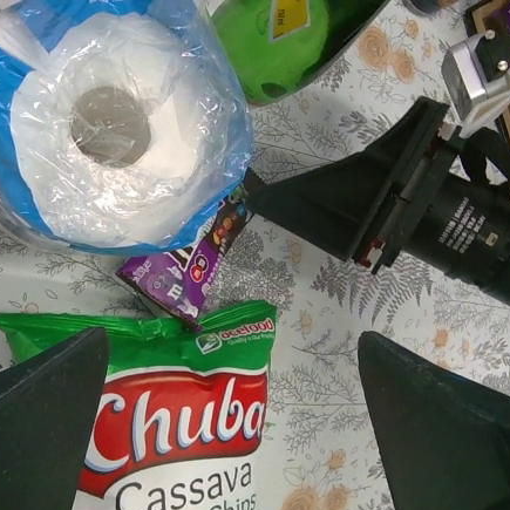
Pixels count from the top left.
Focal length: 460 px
Q1. How much do the fingers need to go left or right to get in line with the stray packet at pixel (165,495)? Answer in centimeters.
A1. 3.5 cm to the left to line up with the stray packet at pixel (165,495).

Q2. From this vantage point, how far off is the stray packet at pixel (165,495)? Answer in centimeters.
A2. Looks like 23.5 cm.

